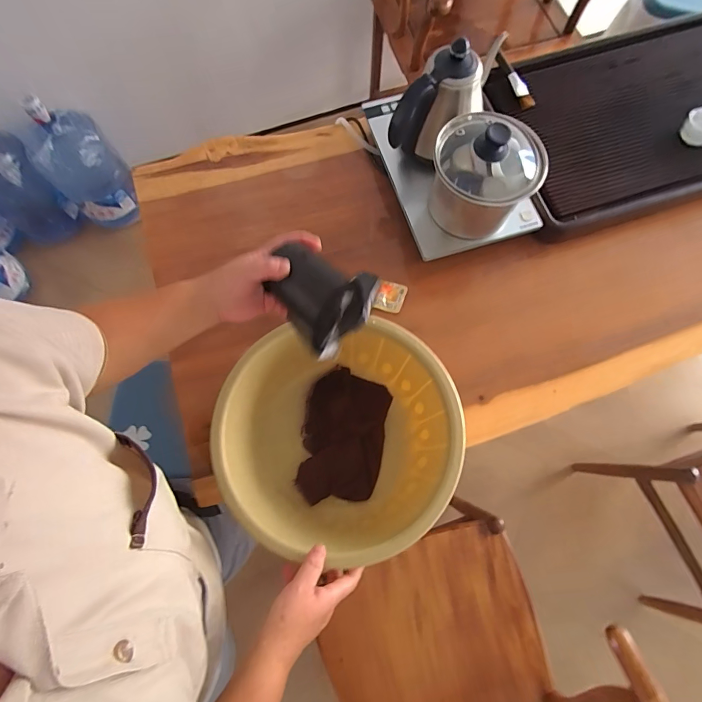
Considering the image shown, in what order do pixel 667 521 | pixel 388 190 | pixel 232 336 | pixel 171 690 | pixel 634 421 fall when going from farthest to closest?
pixel 634 421 → pixel 667 521 → pixel 388 190 → pixel 232 336 → pixel 171 690

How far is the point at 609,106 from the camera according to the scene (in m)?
0.820

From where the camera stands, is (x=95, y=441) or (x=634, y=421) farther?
(x=634, y=421)

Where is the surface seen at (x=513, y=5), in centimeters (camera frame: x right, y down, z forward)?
(60.2, -127.9, 145.0)

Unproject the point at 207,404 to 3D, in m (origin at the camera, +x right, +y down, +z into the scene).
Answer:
(-0.252, 0.094, 0.663)

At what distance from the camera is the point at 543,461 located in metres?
1.408

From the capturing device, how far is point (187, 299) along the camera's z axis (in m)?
0.427

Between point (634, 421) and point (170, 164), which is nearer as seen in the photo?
point (170, 164)

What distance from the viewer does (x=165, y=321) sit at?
1.377 feet

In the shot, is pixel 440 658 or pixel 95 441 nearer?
pixel 95 441

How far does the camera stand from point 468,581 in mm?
857

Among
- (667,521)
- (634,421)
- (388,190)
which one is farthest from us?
(634,421)

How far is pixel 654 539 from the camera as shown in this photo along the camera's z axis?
1.273 meters

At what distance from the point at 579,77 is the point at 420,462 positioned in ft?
2.892

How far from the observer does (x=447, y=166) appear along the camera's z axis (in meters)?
0.691

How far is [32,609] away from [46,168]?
1.756m

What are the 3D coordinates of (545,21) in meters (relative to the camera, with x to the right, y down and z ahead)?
(0.699, -1.183, 1.407)

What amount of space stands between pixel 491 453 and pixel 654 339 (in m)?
0.889

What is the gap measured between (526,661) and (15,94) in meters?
2.102

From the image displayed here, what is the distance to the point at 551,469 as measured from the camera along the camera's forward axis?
1.387m

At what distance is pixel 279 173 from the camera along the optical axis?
2.676 feet

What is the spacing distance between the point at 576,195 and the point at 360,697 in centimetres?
112.4

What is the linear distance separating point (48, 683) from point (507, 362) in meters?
0.666
